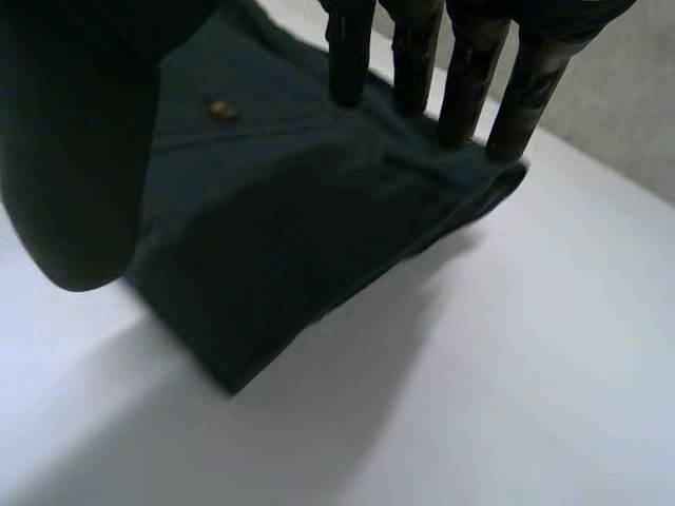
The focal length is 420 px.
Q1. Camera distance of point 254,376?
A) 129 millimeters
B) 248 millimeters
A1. B) 248 millimeters

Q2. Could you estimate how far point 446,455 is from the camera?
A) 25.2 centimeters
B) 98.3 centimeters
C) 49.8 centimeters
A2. A) 25.2 centimeters

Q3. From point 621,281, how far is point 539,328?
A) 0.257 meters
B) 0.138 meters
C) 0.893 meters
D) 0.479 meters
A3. B) 0.138 meters

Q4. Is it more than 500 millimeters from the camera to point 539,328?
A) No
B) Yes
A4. A) No

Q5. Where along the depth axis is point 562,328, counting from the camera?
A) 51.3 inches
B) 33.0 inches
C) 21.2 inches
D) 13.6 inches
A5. D) 13.6 inches

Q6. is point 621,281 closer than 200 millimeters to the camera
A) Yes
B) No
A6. B) No

